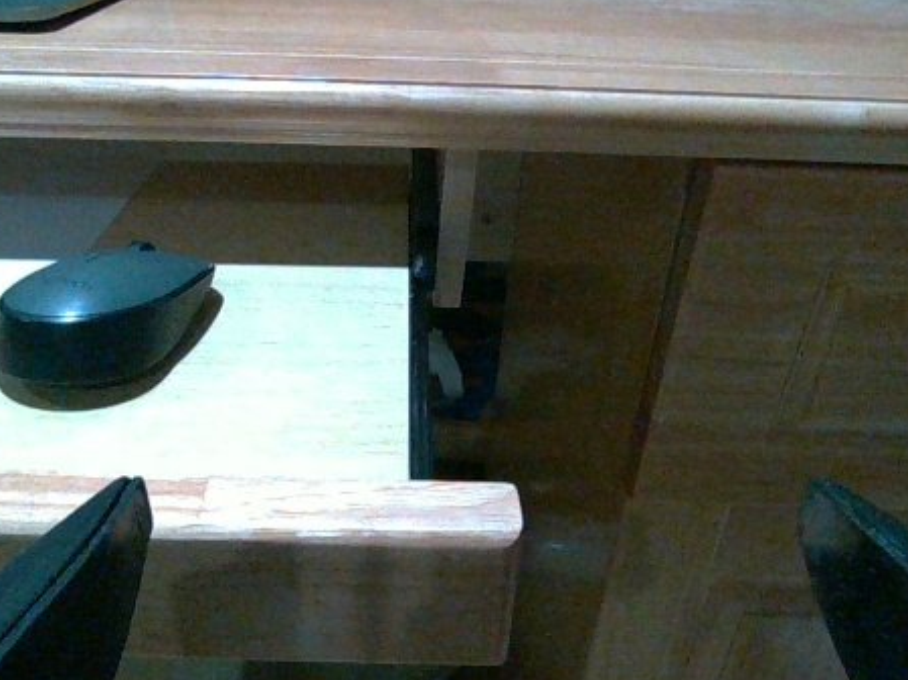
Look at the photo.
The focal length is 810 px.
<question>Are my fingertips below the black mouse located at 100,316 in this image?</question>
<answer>Yes.</answer>
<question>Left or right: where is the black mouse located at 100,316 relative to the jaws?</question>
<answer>Looks like left.</answer>
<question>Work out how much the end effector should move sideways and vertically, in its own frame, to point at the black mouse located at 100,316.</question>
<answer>It's 0.103 m left and 0.060 m down.</answer>
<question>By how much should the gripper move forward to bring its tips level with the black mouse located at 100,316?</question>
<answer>Around 0.151 m forward.</answer>
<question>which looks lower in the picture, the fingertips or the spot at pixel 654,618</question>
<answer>In the picture, the spot at pixel 654,618 appears lower than the fingertips.</answer>
